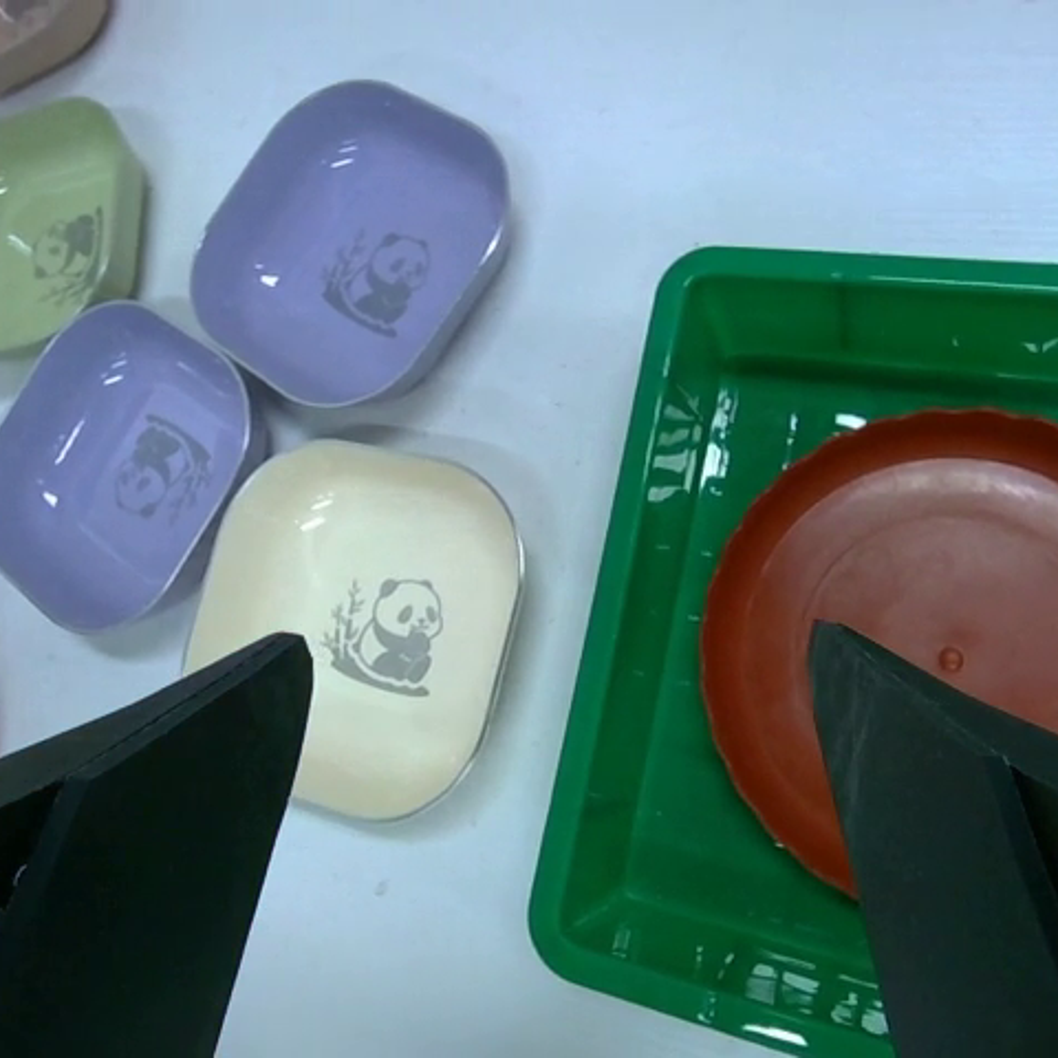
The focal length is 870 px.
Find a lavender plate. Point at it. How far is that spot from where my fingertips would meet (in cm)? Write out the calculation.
Where the fingertips would meet: pixel (557, 648), depth ~ 14.9 cm
Lavender plate: pixel (351, 247), depth ~ 42.3 cm
Ahead = object depth - fingertip depth = 42.3 - 14.9 = 27.4 cm
Right of the fingertips ~ -11.0 cm
Down from the fingertips ~ -15.9 cm
Total distance = sqrt(ahead**2 + right**2 + down**2) = sqrt(27.4**2 + (-11.0)**2 + (-15.9)**2) = 33.5 cm
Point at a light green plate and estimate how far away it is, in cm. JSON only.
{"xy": [27, 219], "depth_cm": 49.6}
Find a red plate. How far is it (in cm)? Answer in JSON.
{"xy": [1012, 556], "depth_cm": 30.5}
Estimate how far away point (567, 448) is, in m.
0.37
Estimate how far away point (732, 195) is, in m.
0.37
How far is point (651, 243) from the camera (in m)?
0.38
